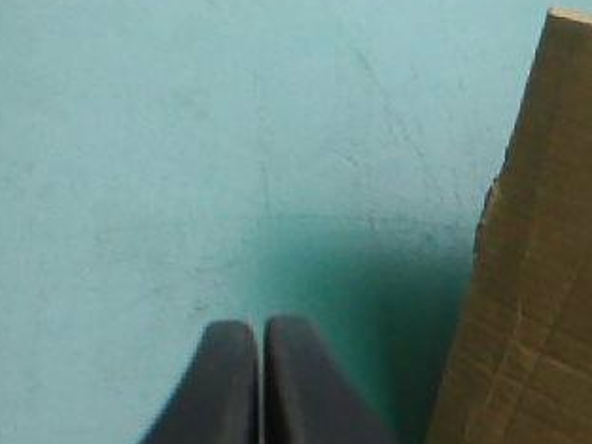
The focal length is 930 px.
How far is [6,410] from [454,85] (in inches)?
10.09

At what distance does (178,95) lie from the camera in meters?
0.375

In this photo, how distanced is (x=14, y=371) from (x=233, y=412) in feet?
0.777

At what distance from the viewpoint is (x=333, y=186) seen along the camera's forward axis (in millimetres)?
397

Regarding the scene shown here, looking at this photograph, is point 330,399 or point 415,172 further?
point 415,172

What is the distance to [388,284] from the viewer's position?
1.290 ft

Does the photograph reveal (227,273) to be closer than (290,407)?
No

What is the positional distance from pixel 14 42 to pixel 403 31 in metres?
0.188

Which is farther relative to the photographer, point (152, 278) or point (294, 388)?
point (152, 278)

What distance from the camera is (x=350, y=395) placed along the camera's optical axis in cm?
9.5

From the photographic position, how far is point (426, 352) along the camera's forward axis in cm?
39.0

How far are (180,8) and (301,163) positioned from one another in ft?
0.276

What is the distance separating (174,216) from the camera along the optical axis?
14.05 inches

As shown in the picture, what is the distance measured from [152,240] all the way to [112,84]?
0.066m

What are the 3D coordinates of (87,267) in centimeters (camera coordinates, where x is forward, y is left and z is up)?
(33.4, 7.5, -1.6)

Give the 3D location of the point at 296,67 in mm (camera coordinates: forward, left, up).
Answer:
(409, 0, 69)

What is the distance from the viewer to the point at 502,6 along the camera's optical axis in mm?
485

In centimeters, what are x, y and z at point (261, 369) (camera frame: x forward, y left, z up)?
(10.5, 0.4, -1.6)

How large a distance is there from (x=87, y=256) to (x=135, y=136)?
0.053 meters

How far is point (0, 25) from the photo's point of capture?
34.9cm

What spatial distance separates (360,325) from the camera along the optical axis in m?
0.380
